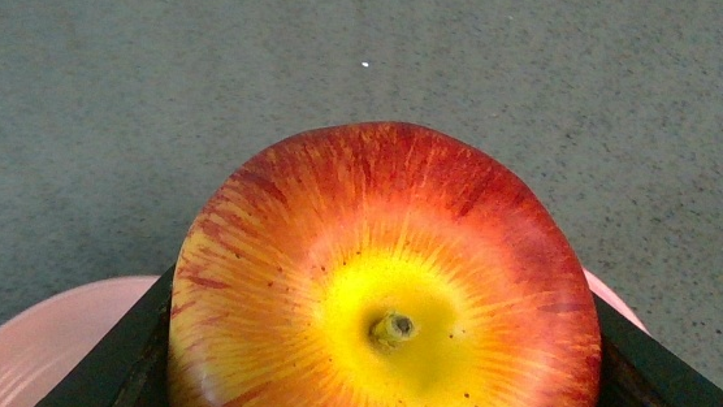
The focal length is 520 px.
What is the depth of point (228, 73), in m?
0.374
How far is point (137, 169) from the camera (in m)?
0.326
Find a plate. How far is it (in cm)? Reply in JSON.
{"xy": [18, 362], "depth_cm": 23.7}
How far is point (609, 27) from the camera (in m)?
0.383
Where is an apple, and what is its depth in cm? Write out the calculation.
Position in the image: (382, 302)
Opposite edges: (173, 293), (591, 293)
Size in pixels = 591 − 173 = 418 px
Real size ≈ 6.0 cm
Distance = focal length × real size / size in pixels = 520 × 6.0 / 418 = 7.5 cm
